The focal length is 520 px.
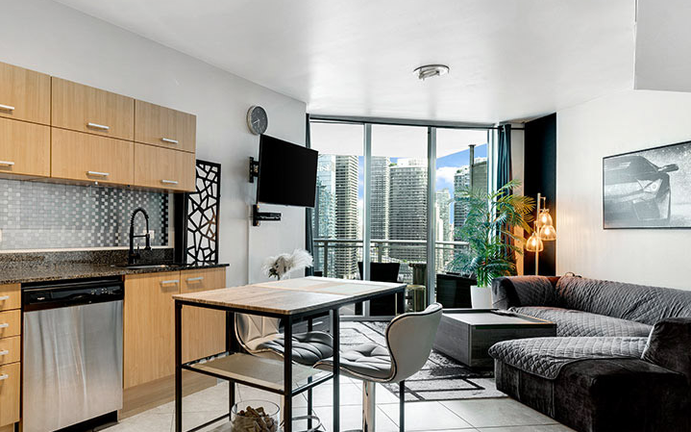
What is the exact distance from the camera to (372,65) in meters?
4.72

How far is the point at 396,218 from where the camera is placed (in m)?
7.15

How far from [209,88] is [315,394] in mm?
2777

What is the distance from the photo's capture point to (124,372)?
302 centimetres

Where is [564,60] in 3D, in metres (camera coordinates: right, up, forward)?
(1.82, 1.32, 4.70)

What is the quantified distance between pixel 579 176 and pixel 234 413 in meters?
5.67

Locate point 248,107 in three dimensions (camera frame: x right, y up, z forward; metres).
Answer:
(-1.01, 1.10, 5.12)

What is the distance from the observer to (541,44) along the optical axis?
4.28 metres

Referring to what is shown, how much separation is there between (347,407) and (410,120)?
456 centimetres

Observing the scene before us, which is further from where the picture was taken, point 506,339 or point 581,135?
point 581,135

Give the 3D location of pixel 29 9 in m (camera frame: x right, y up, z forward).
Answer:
(-1.99, 1.30, 2.99)

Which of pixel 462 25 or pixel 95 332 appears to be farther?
pixel 462 25

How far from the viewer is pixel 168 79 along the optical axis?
4.09 metres

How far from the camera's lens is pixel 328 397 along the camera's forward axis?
12.2 feet

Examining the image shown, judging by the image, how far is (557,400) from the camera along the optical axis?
3426mm

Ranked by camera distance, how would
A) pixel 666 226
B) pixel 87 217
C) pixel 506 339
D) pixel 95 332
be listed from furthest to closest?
1. pixel 666 226
2. pixel 506 339
3. pixel 87 217
4. pixel 95 332

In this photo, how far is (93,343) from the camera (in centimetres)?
282

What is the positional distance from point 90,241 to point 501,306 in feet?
14.7

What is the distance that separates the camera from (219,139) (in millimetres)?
4701

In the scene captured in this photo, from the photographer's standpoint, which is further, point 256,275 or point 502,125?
point 502,125

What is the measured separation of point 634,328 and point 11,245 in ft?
15.9

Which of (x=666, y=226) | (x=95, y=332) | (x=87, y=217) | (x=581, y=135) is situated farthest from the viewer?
(x=581, y=135)

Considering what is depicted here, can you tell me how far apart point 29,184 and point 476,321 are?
363 centimetres
